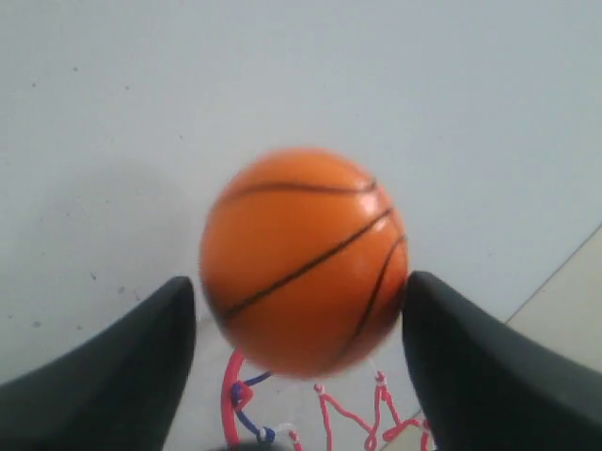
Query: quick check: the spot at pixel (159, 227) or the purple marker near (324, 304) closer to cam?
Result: not in frame
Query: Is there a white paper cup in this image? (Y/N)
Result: N
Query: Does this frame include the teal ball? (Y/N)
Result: N
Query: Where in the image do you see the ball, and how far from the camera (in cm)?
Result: (304, 258), 11.2 cm
